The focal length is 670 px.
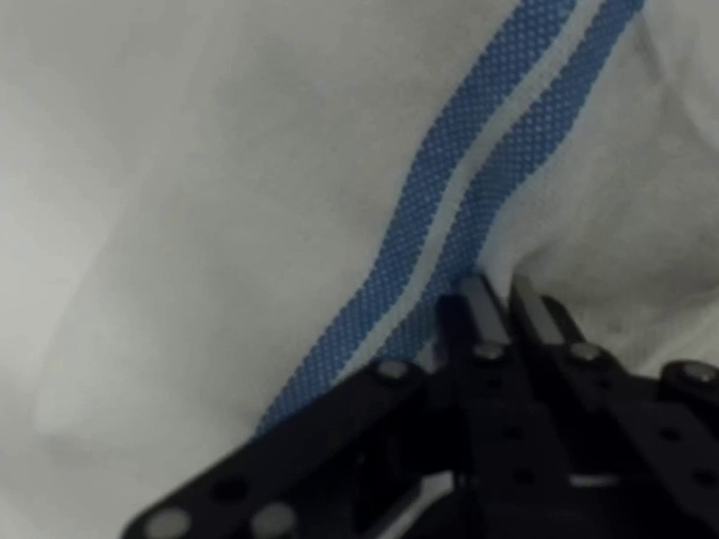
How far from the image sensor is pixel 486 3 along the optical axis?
0.497 ft

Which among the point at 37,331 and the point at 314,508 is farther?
the point at 37,331

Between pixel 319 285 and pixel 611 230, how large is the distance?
2.98 inches

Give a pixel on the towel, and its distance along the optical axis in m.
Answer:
[296, 158], 0.167 m

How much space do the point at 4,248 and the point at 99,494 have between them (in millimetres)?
75

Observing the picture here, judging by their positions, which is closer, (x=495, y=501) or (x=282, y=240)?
(x=495, y=501)

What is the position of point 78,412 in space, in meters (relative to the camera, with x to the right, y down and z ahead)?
(-0.077, 0.039, 0.186)

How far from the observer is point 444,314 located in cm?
16.0

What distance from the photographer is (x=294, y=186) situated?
0.168 metres

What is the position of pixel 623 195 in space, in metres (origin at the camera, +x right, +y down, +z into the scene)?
(0.066, -0.019, 0.167)

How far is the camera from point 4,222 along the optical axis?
176mm

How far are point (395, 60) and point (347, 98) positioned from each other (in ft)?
0.048

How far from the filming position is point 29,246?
0.583 feet

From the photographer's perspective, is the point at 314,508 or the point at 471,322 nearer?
the point at 314,508

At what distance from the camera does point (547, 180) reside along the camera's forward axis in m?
0.160

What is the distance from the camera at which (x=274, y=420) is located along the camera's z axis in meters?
0.183

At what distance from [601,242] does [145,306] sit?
0.119 meters

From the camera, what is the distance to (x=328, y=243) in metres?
0.171
